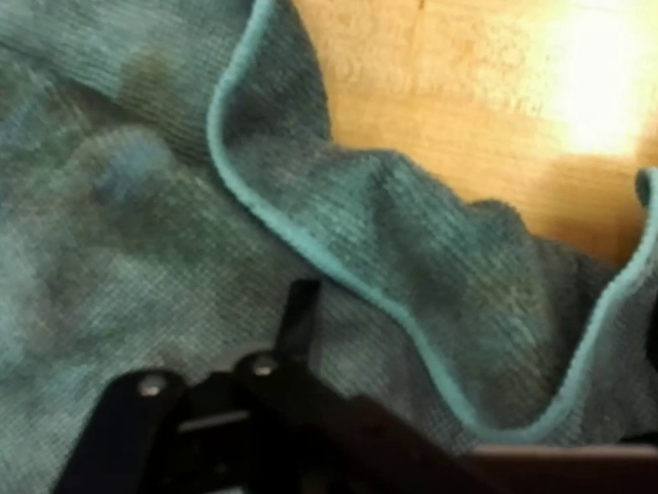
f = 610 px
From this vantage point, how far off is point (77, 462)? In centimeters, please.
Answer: About 9.1 cm.
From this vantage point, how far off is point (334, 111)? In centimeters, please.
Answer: About 17.3 cm.
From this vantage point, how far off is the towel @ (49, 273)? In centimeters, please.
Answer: About 16.9 cm.
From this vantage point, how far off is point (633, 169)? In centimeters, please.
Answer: About 17.0 cm.
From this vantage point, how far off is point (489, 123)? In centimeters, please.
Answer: About 17.1 cm.
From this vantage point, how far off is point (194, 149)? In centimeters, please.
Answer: About 17.3 cm.
